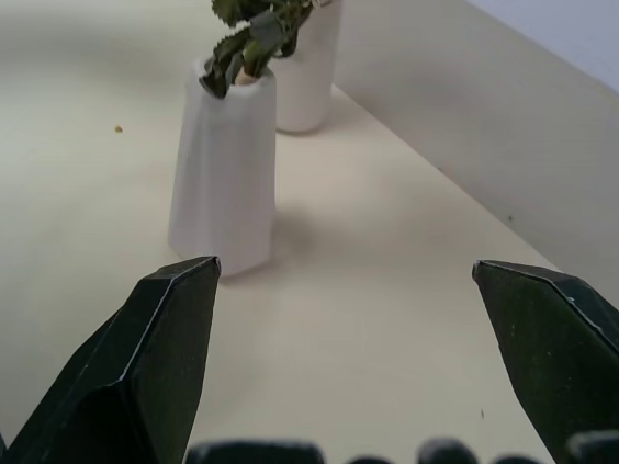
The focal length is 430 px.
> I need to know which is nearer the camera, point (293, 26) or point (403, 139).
point (293, 26)
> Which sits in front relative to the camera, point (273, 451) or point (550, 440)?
point (273, 451)
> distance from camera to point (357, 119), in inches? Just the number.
19.1
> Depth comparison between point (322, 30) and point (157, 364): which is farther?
point (322, 30)
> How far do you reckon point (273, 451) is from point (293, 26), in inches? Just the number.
8.4
